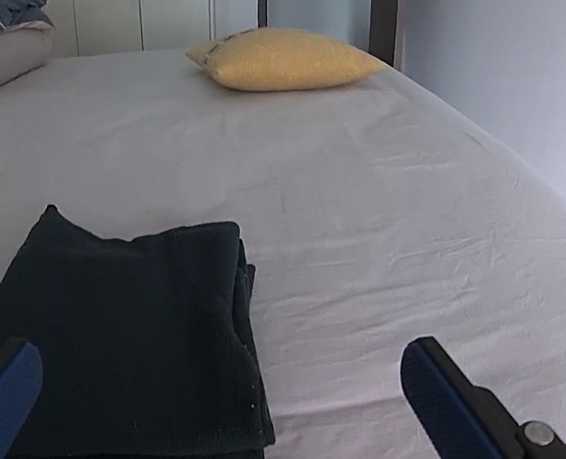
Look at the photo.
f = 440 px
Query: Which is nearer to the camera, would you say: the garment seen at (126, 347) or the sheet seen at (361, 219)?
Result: the garment
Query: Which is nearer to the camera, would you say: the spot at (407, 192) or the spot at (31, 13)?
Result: the spot at (407, 192)
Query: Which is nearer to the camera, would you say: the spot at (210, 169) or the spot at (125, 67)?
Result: the spot at (210, 169)
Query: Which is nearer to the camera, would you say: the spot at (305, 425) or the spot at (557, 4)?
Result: the spot at (305, 425)
